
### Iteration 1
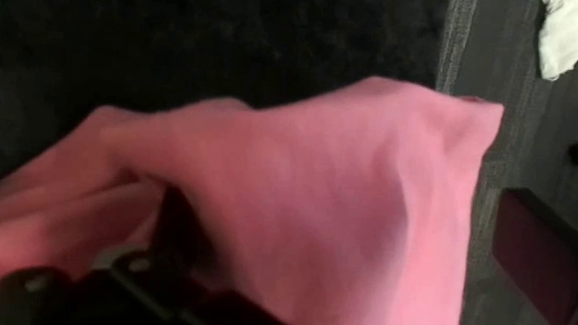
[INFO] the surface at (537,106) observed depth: 167.0 cm
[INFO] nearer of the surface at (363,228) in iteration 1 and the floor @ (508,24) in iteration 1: the surface at (363,228) in iteration 1

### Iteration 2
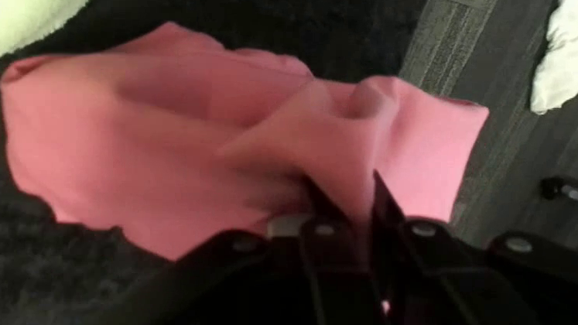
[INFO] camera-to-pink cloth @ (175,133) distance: 16.5 cm
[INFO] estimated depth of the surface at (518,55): 159.8 cm

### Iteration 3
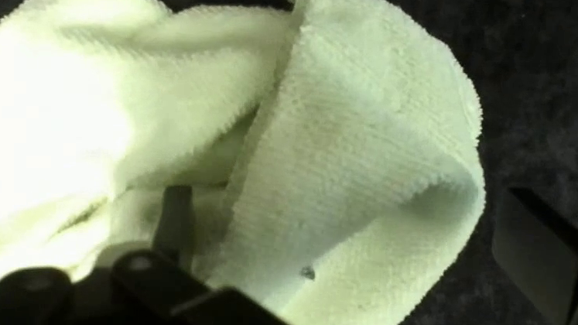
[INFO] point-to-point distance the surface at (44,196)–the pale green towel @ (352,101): 10.7 cm
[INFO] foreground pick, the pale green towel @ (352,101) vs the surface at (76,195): the pale green towel @ (352,101)

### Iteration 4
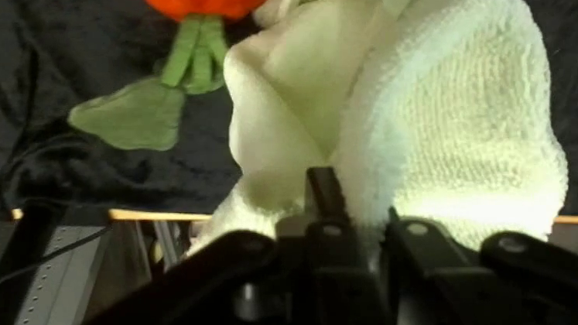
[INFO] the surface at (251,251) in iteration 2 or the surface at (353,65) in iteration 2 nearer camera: the surface at (251,251) in iteration 2
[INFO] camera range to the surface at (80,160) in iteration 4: 43.5 cm
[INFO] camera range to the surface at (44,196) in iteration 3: 18.1 cm
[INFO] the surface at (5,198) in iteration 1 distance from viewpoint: 15.8 cm
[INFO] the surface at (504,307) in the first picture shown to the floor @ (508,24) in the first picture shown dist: 95.6 cm
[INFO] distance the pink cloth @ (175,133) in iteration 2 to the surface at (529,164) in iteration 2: 185.0 cm
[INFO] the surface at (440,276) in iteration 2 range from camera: 10.8 cm
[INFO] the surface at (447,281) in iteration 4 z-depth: 10.6 cm
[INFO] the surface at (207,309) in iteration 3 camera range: 9.4 cm
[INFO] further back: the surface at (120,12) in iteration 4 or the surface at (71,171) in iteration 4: the surface at (71,171) in iteration 4
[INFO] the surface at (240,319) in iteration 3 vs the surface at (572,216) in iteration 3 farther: the surface at (572,216) in iteration 3
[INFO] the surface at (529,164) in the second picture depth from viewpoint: 184.4 cm
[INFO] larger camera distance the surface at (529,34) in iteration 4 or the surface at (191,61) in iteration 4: the surface at (191,61) in iteration 4
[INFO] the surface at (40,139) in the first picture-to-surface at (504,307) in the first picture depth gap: 178.9 cm
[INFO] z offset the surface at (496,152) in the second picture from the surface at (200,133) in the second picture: 160.0 cm
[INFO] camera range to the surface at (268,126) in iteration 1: 15.7 cm
